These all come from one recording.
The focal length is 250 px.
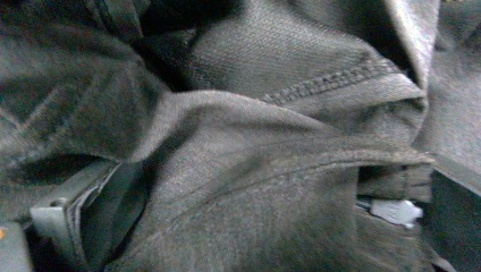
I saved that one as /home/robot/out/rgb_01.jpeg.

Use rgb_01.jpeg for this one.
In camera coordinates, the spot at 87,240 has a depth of 2.4 in.
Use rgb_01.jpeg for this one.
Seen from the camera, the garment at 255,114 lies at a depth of 3.2 in.
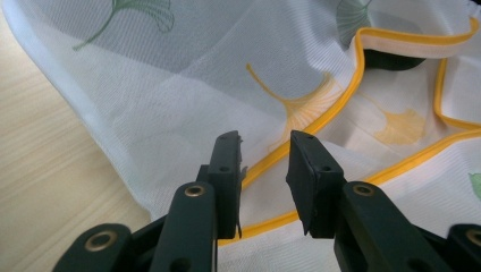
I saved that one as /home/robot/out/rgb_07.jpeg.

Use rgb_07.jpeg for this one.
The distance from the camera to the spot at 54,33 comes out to 5.2 in.
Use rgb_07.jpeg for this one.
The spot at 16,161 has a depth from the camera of 6.3 in.
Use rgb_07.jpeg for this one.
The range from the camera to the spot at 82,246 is 2.0 in.
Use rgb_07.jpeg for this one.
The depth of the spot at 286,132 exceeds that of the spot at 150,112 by 0.9 in.
